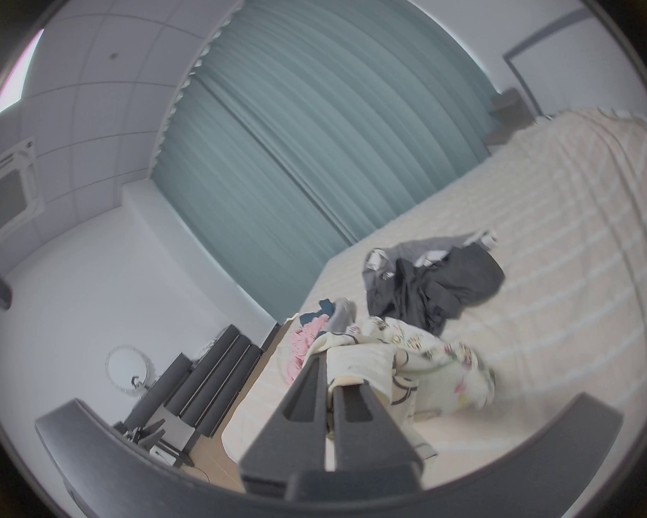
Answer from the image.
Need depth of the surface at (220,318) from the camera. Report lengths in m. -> 2.02
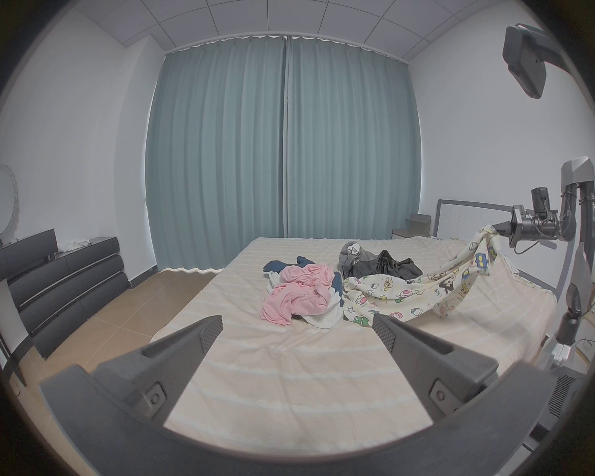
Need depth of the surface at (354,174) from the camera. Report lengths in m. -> 1.58
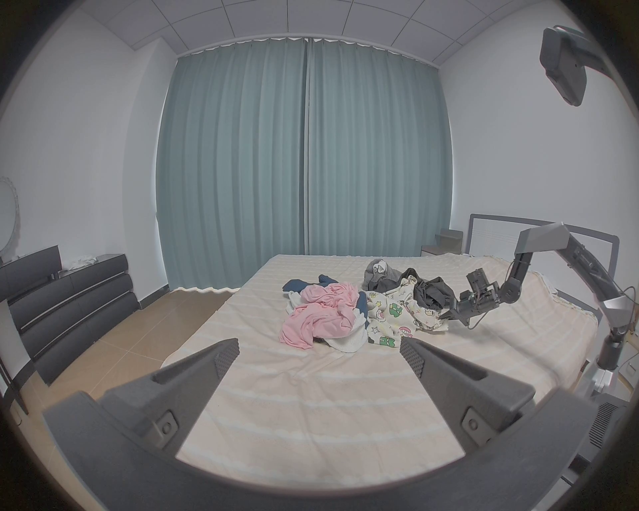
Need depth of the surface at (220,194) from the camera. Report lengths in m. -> 1.44
